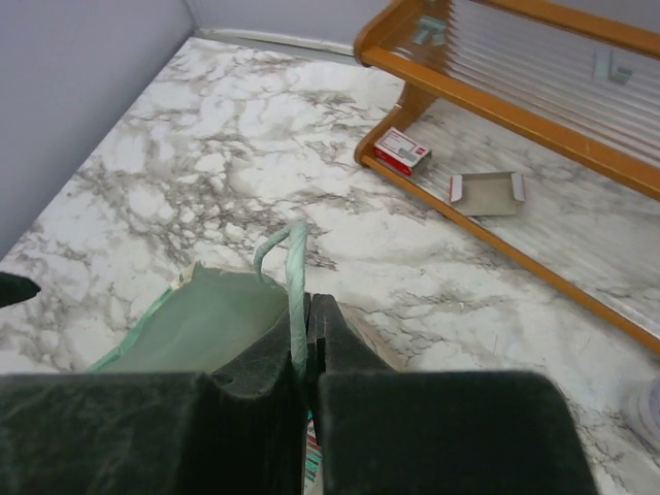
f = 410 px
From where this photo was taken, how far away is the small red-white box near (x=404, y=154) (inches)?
About 20.2in from the camera.
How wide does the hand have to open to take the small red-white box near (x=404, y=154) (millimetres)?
Around 43mm across.
